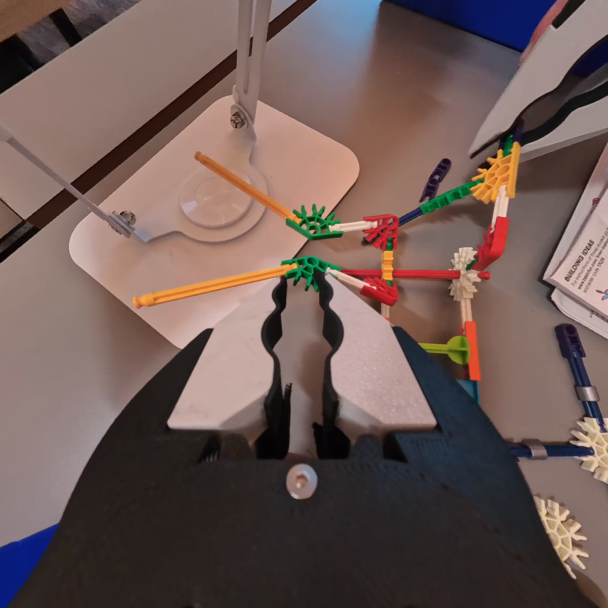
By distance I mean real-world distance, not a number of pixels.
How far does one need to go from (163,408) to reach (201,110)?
0.303 metres

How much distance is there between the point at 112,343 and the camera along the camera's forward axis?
19.1cm

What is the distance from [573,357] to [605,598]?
0.133 meters

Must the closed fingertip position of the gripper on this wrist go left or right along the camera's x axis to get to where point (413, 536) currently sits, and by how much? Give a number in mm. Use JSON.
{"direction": "right", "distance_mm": 18}

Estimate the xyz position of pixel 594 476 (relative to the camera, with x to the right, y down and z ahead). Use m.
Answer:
(0.180, 0.107, 0.158)

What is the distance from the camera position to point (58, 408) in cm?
17.8

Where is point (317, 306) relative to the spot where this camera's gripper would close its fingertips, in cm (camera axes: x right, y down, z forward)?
(1.0, 1.8, 4.5)

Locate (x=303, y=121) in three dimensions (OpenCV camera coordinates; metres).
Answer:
(-0.001, -0.180, 0.252)

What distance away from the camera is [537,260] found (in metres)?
0.203

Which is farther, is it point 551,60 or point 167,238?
point 167,238

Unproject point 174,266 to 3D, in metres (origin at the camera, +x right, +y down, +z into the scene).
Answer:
(-0.104, -0.031, 0.206)

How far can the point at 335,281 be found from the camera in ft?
0.413

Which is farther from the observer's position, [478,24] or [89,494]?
[478,24]

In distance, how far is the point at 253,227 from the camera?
21.2cm

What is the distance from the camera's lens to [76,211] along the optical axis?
226mm

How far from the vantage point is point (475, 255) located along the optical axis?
0.159 meters

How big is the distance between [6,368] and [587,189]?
48.0 cm

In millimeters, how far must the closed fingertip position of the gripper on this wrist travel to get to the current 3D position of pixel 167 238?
135

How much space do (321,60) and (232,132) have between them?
14.0 centimetres

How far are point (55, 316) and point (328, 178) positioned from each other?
249 mm

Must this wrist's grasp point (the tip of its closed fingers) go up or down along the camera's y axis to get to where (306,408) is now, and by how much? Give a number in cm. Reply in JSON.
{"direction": "down", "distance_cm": 8.7}

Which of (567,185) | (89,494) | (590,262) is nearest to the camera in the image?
(89,494)

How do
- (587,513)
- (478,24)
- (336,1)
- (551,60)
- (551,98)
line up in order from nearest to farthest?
(551,60) < (587,513) < (551,98) < (478,24) < (336,1)

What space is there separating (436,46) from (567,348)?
12.99 inches

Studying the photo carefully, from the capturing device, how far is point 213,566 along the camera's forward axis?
4.0cm

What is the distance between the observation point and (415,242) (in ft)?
0.691

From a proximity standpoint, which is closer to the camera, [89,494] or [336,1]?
[89,494]
